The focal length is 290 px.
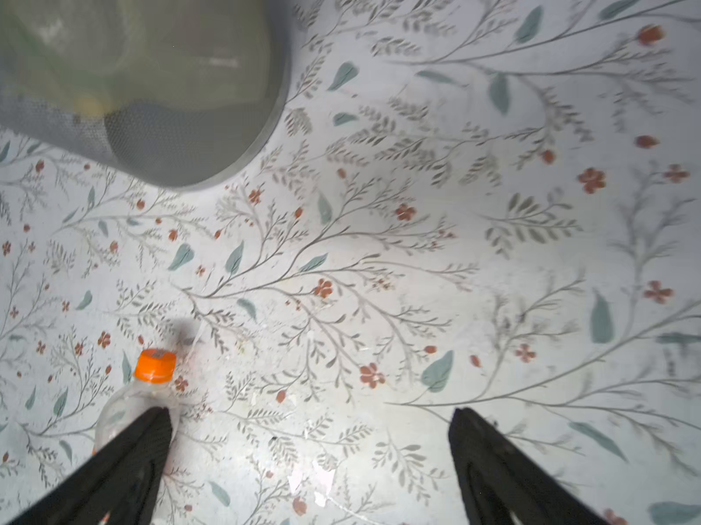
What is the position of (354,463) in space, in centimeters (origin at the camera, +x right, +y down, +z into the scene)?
(0.1, 14.8, 23.6)

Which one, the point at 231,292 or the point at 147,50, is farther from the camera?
the point at 231,292

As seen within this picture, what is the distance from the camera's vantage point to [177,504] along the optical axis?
0.251 metres

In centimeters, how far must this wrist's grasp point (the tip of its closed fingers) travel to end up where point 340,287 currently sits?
15.9

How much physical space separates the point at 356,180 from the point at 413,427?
19.0 centimetres

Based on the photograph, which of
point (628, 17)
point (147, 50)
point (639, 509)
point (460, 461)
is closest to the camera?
point (460, 461)

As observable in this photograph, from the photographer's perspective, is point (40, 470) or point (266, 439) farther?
point (40, 470)

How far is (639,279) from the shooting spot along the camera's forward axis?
0.733 feet

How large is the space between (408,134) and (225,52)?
15.3 cm

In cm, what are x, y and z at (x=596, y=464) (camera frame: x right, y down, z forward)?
(15.7, 12.2, 21.6)

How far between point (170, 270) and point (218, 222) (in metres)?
0.069

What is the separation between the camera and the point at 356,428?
23.8cm

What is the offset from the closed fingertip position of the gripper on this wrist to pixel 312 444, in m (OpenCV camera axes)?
(-0.021, 0.090, 0.146)

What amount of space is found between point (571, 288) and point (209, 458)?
31.7 cm

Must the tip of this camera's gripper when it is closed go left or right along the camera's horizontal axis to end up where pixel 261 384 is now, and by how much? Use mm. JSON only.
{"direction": "left", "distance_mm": 68}

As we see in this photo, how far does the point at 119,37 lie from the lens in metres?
0.135

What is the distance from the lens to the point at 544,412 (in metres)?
0.223

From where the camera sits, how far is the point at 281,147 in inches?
10.72

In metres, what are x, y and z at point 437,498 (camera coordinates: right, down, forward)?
(0.061, 0.159, 0.225)

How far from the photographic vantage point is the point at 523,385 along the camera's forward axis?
226 millimetres

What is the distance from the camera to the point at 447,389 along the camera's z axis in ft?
0.761

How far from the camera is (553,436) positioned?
0.220m

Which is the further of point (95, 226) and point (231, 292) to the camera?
point (95, 226)

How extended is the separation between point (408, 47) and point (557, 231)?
186mm

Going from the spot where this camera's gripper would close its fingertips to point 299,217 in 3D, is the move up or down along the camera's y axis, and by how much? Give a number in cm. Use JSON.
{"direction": "up", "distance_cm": 8.8}

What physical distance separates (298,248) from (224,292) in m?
0.082

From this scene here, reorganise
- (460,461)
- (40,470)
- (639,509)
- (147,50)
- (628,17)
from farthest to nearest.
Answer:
(40,470) → (628,17) → (639,509) → (147,50) → (460,461)
